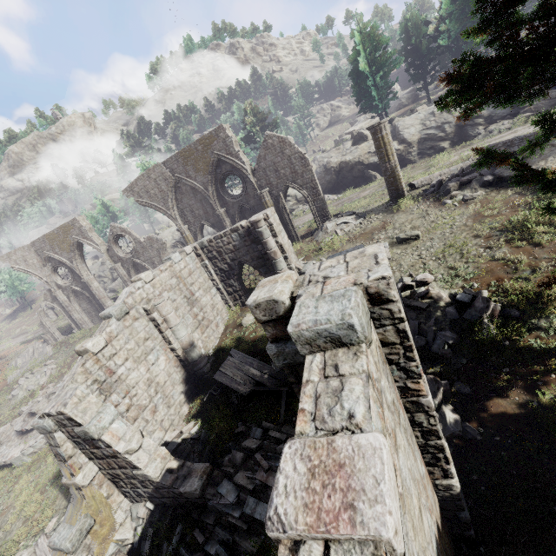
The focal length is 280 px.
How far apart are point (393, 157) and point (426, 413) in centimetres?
1621

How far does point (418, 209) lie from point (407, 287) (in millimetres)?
6573

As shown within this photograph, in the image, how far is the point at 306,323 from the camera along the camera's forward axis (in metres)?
2.80

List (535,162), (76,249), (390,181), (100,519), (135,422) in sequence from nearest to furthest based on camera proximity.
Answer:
1. (100,519)
2. (135,422)
3. (535,162)
4. (390,181)
5. (76,249)

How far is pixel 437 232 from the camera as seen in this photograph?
13.3 m

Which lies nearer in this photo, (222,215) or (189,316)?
(189,316)

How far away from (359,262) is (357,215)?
16.2 metres

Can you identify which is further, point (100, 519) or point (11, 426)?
point (11, 426)

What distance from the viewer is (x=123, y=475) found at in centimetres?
842

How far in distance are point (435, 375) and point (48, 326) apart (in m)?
35.4

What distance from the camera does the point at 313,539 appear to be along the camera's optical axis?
1.63 meters

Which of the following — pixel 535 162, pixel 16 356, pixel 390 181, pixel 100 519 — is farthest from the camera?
pixel 16 356

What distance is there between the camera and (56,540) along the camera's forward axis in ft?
24.9

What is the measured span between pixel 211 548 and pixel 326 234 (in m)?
16.0

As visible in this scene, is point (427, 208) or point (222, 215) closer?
point (427, 208)

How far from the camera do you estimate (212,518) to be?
25.5ft

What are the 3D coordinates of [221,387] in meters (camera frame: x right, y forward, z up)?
(-2.37, 11.59, -4.58)

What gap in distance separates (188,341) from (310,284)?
10.2 meters

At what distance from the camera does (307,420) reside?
7.55 feet

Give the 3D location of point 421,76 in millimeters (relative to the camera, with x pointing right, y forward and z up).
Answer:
(20300, 39250, 28518)

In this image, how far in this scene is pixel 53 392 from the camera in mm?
18281

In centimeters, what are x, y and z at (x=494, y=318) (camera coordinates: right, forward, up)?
(660, 847, -123)

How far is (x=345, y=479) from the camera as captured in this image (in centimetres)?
175
